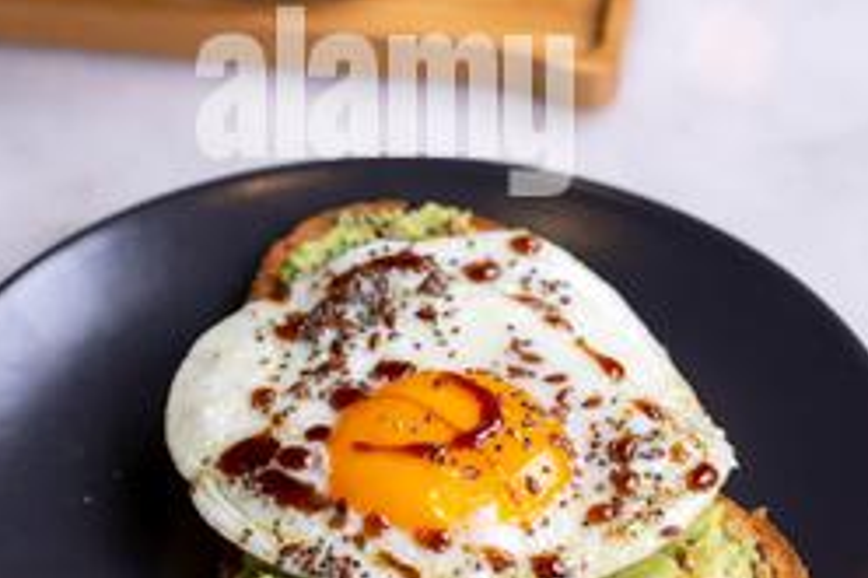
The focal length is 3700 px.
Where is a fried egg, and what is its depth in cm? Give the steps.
Pixel: (442, 425)
Opposite edges: (169, 411), (729, 446)
Size in pixels = sqrt((729 - 169)^2 + (446 - 411)^2) = 561 px
Actual size: about 10.8 cm
Depth = focal length * actual size / size in pixels = 3700 * 10.8 / 561 = 71.2 cm
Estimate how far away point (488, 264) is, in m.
0.75
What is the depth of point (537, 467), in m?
0.70
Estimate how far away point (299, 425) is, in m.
0.71
